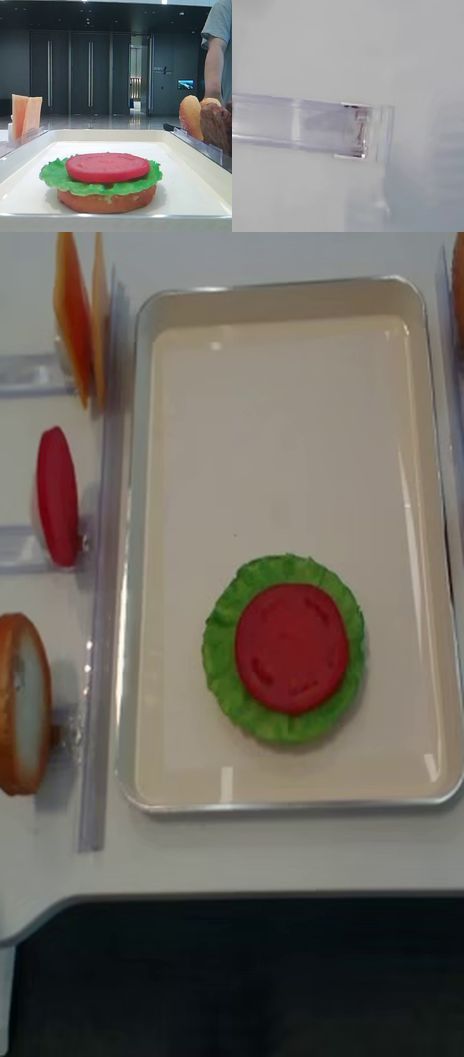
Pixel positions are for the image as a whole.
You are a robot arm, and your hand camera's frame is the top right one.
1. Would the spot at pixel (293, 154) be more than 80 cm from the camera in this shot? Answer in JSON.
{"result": false}
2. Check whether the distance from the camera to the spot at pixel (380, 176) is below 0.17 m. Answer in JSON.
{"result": false}
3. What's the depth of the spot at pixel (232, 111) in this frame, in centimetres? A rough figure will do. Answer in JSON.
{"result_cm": 34}
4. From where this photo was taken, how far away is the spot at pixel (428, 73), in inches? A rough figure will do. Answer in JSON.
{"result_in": 14}
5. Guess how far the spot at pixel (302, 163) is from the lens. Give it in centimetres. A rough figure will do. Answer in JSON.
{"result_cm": 34}
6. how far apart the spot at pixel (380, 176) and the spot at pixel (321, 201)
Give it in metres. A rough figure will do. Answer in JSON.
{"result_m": 0.04}
